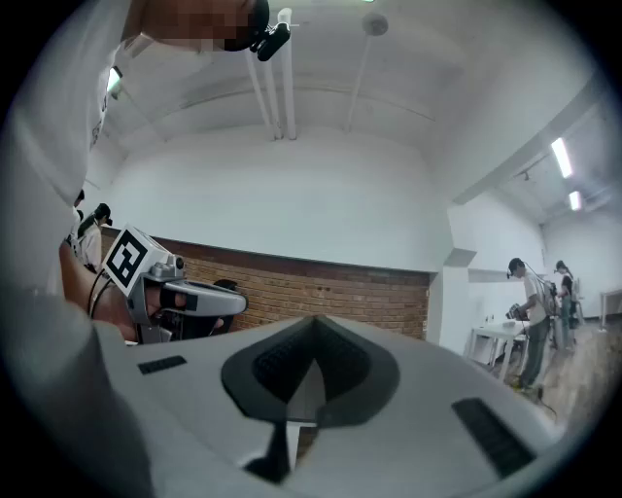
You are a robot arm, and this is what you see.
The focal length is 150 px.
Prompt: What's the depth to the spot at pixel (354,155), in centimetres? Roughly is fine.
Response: 146 centimetres

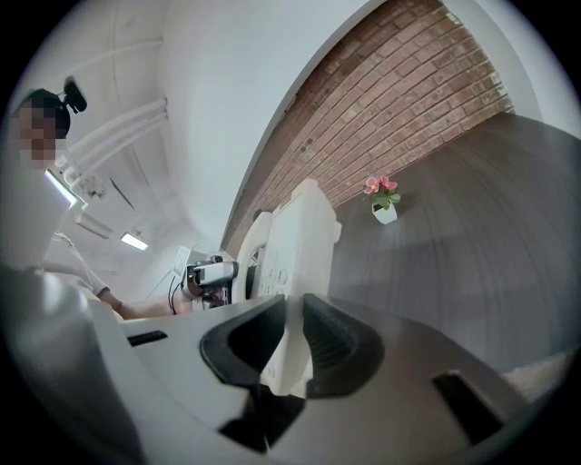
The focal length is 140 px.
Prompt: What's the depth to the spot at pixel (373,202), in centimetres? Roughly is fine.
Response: 44 centimetres

